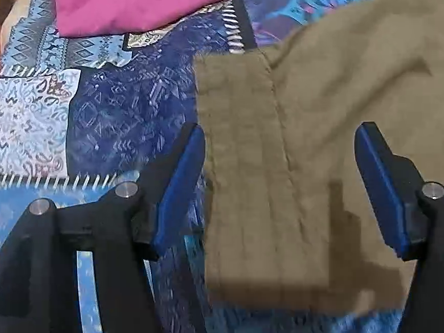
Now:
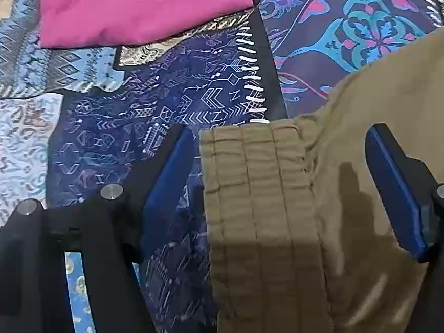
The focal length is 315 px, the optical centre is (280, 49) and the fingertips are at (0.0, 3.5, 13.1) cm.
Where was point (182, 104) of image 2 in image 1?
[181, 61]
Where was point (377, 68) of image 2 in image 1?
[326, 19]
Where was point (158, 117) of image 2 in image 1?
[162, 75]
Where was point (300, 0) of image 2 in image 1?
out of view
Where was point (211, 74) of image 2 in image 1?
[203, 39]
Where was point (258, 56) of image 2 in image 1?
[239, 24]
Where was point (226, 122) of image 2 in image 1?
[216, 67]
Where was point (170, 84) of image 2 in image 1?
[170, 51]
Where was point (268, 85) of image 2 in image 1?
[247, 41]
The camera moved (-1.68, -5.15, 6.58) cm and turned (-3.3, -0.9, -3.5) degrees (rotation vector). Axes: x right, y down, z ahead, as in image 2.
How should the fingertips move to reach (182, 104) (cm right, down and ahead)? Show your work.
Match in image 1: (181, 61)
Lens distortion: small
Without the rotation = (181, 61) rotated by (3.3, 0.9, 3.5) degrees = (186, 37)
Parallax in y = 37 − 104 = -67 px
Pixels from centre = 37 − 49 = -12 px
Depth = (focal length × move down − pixels from centre × move ahead) / parallax = (315 × (-5.15) − (-12) × 6.58) / (-67) = (-1622.25 − (-78.96)) / (-67) = -1543.29 / (-67) = 23.0 cm
Right of the camera ≈ -7.4 cm
Down from the camera ≈ 4.2 cm
Offset = (right, down, depth) − fingertips = (-7.4, 4.2, 23.0) − (0.0, 3.5, 13.1) = (-7.4, 0.7, 9.9) cm
Between the fingers? no
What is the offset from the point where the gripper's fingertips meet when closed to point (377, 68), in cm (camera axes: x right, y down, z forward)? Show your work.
Match in image 1: (326, 19)
Lens distortion: small
Without the rotation = (326, 19) rotated by (3.3, 0.9, 3.5) degrees = (334, 4)
Parallax in y = 4 − 68 = -64 px
Pixels from centre = 4 − 49 = -45 px
Depth = (focal length × move down − pixels from centre × move ahead) / parallax = (315 × (-5.15) − (-45) × 6.58) / (-64) = (-1622.25 − (-296.1)) / (-64) = -1326.15 / (-64) = 20.7 cm
Right of the camera ≈ 6.6 cm
Down from the camera ≈ 1.3 cm
Offset = (right, down, depth) − fingertips = (6.6, 1.3, 20.7) − (0.0, 3.5, 13.1) = (6.6, -2.2, 7.6) cm
Between the fingers? no
